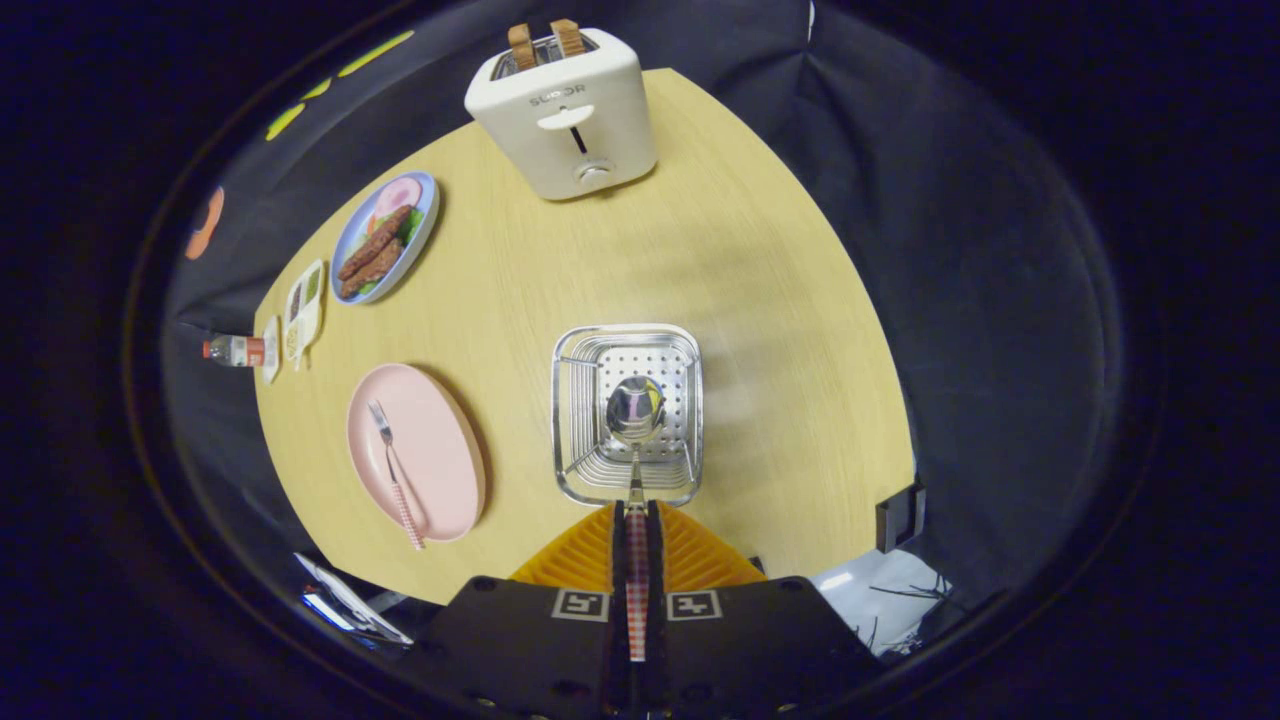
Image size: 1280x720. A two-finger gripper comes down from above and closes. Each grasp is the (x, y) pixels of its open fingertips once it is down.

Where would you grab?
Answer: [[677, 418], [717, 412]]

